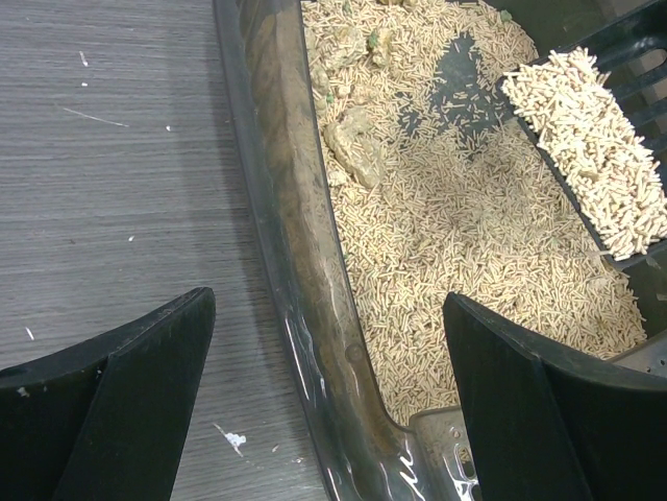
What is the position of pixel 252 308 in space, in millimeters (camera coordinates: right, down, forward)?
(-47, 32, 237)

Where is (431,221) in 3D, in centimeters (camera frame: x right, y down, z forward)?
(6.1, -1.9, 25.2)

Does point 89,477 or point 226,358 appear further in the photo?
point 226,358

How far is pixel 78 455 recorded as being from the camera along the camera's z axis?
0.231ft

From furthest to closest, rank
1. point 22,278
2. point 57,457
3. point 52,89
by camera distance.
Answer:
point 52,89
point 22,278
point 57,457

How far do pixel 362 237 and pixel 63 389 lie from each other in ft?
0.598

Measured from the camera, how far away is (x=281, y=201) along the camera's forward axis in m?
0.177

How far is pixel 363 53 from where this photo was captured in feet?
0.884

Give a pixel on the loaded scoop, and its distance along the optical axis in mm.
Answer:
(594,157), 167 mm

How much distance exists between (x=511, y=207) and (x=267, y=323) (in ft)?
0.578

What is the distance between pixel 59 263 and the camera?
219 mm

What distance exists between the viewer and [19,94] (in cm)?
23.4

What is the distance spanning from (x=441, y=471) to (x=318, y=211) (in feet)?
0.379

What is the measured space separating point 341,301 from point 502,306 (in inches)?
5.63

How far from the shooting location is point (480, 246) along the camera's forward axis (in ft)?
0.842

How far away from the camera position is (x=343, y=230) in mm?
232

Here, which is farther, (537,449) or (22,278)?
(22,278)

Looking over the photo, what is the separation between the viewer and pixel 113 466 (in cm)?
8.1
